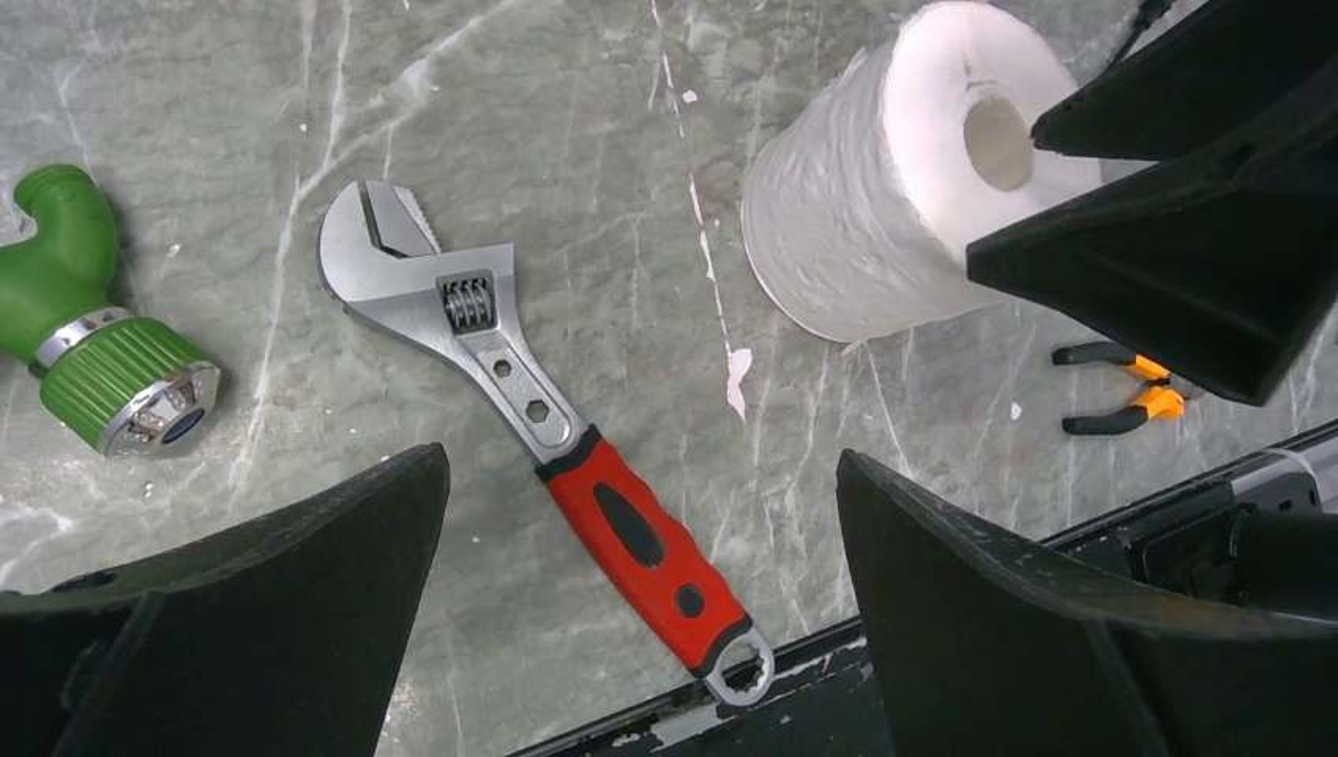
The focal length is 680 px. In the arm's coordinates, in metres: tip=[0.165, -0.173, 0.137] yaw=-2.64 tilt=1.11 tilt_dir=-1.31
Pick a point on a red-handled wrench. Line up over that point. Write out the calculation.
Red-handled wrench: pixel (537, 418)
Where the gripper would land: (508, 475)
Error right in the picture ≈ 0.009 m
Error up in the picture ≈ 0.022 m
Picture right, in the arm's axes = (cos(yaw), sin(yaw)) = (cos(-2.64), sin(-2.64)) = (-0.877, -0.481)
Picture up, in the arm's axes = (-sin(yaw), cos(yaw)) = (0.481, -0.877)
Move = error right × picture right + error up × picture up = 0.009 × (-0.877, -0.481) + 0.022 × (0.481, -0.877) = (0.003, -0.024) m
Goal = tip + move = (0.165, -0.173) + (0.003, -0.024) = (0.168, -0.197) m
Distance to move = √(0.003² + (-0.024)²) = 0.024 m
Already lined up (within 0.02 m)? 0.024 ≥ 0.02, so no
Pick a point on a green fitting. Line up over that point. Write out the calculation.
Green fitting: pixel (93, 331)
Where the gripper would land: (508, 475)
Error right in the picture ≈ -0.126 m
Error up in the picture ≈ 0.037 m
Picture right, in the arm's axes = (cos(yaw), sin(yaw)) = (cos(-2.64), sin(-2.64)) = (-0.877, -0.481)
Picture up, in the arm's axes = (-sin(yaw), cos(yaw)) = (0.481, -0.877)
Move = error right × picture right + error up × picture up = -0.126 × (-0.877, -0.481) + 0.037 × (0.481, -0.877) = (0.128, 0.028) m
Goal = tip + move = (0.165, -0.173) + (0.128, 0.028) = (0.293, -0.145) m
Distance to move = √(0.128² + 0.028²) = 0.131 m
Already lined up (within 0.02 m)? 0.131 ≥ 0.02, so no
